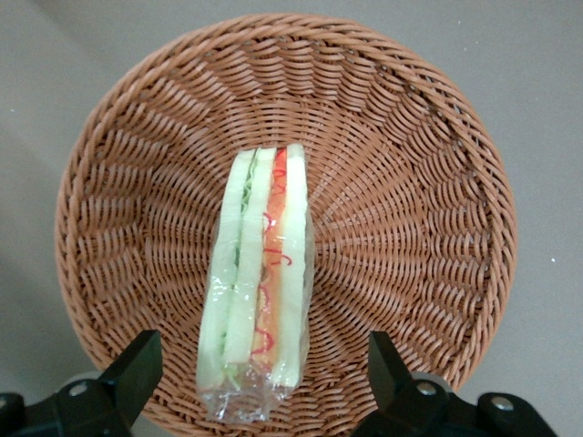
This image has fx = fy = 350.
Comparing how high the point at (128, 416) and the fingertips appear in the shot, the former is lower.
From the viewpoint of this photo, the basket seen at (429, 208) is 25.9 cm away.
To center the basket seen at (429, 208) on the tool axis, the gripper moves 11.2 cm to the right and 4.6 cm up.
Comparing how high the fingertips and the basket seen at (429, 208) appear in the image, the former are lower.
